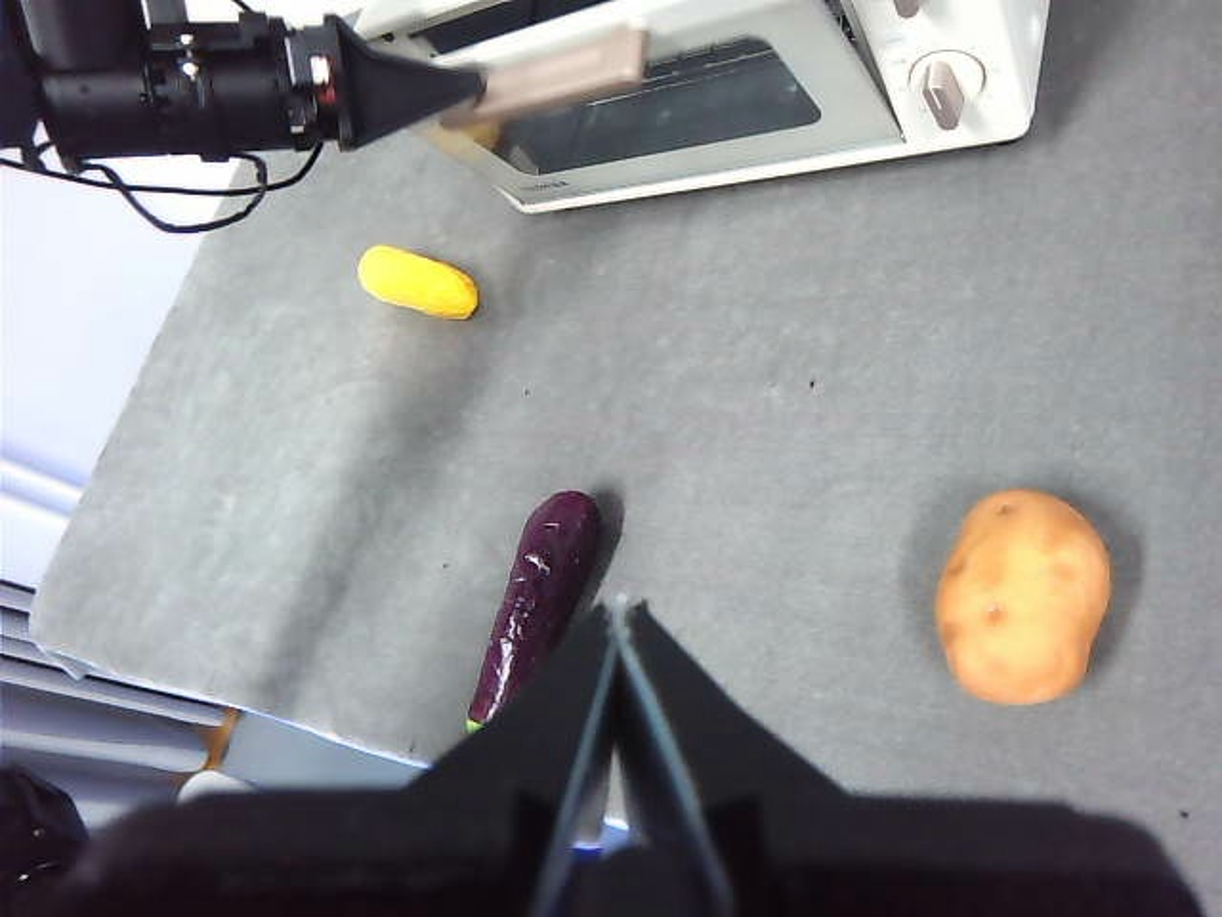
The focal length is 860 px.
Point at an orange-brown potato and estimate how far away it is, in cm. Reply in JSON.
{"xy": [1026, 595], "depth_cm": 34.6}
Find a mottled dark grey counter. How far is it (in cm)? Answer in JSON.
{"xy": [764, 384], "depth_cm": 51.6}
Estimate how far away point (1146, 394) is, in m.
0.406
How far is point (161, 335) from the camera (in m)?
0.940
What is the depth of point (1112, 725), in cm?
36.1
